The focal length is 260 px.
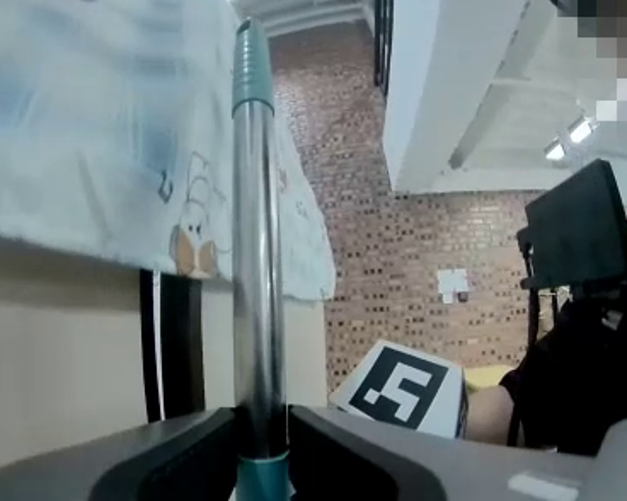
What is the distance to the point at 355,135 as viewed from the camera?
294.0 cm

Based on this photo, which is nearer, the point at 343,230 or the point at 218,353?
the point at 218,353

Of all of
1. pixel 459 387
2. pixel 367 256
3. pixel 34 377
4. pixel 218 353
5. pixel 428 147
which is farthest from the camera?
pixel 367 256

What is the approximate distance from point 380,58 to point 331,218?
1955 millimetres

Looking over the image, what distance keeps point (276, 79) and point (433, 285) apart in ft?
10.713

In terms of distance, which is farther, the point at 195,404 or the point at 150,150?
the point at 195,404

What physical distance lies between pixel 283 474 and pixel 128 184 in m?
0.146

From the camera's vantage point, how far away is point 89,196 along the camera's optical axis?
7.7cm

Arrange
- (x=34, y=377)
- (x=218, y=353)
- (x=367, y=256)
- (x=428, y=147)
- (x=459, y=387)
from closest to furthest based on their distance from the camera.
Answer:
1. (x=34, y=377)
2. (x=459, y=387)
3. (x=218, y=353)
4. (x=428, y=147)
5. (x=367, y=256)

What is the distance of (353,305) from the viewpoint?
2496mm

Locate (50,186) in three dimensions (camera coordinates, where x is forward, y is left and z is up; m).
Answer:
(0.062, 0.091, 0.027)

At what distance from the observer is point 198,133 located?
15.3 centimetres

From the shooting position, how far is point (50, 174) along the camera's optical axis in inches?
2.46

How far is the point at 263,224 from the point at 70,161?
0.083 metres

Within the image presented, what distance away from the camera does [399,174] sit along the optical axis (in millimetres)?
2407

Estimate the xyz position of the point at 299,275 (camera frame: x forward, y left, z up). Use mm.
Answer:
(486, 27, -47)

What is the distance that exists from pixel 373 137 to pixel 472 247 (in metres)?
1.594

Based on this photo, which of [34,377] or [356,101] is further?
[356,101]

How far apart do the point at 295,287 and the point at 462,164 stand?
288.0 cm

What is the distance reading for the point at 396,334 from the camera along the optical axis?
2389 mm

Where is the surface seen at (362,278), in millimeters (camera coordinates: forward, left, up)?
(2554, -483, -272)

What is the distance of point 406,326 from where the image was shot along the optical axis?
2.400 metres

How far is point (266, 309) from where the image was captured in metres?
0.099
